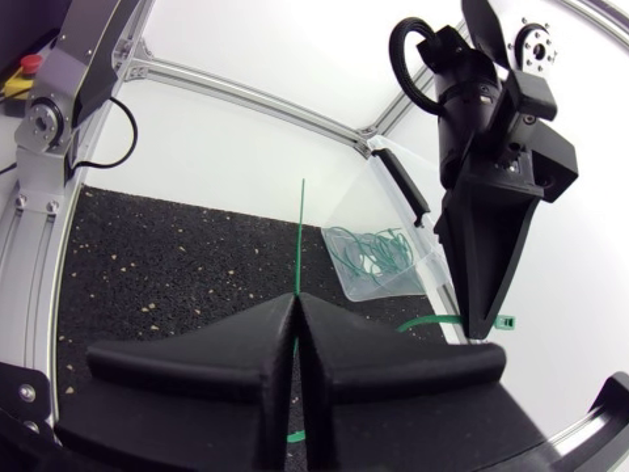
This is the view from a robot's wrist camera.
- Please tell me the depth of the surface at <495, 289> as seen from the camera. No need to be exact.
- The camera is 5 in from the surface at <495, 289>.
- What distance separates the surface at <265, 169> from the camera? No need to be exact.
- It's about 21 in away.
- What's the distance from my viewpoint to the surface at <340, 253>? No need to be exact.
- It's about 17 in away.
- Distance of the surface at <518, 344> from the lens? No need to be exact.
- About 19 in.
